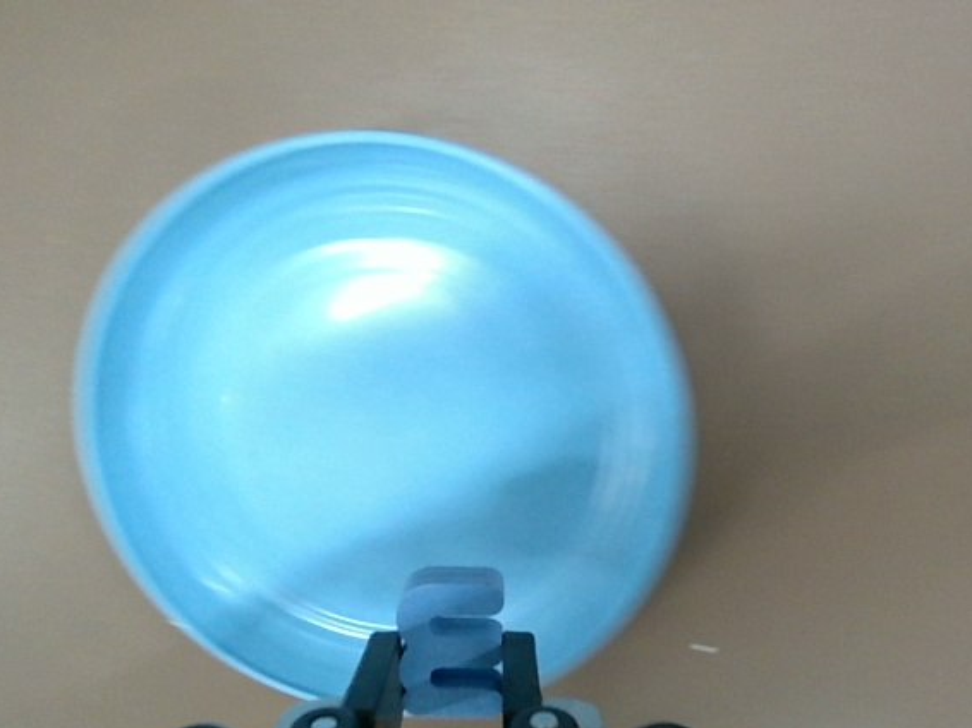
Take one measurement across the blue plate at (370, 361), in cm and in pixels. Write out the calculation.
Physical span ≈ 19.7 cm
Opposite edges: (78, 432), (686, 388)
Span in pixels = sqrt((686 - 78)^2 + (432 - 388)^2) = 610 px
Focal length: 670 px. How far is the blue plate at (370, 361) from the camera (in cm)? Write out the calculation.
Depth = focal length * physical span / span in pixels = 670 * 19.7 / 610 = 21.6 cm
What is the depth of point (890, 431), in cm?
23.1
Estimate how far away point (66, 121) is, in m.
0.217
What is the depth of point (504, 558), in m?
0.241
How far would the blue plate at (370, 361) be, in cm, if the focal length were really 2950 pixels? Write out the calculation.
Depth = focal length * physical span / span in pixels = 2950 * 19.7 / 610 = 95.3 cm
